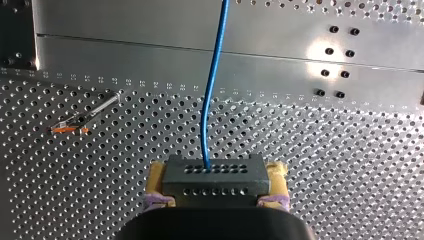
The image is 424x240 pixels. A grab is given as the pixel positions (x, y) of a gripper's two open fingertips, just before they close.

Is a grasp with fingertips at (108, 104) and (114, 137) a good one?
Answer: No

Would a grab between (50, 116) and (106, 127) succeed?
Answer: Yes

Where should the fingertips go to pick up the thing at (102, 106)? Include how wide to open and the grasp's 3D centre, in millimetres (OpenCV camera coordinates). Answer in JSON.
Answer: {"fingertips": [[44, 120], [112, 126]], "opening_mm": 71, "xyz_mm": [-143, -6, 321]}

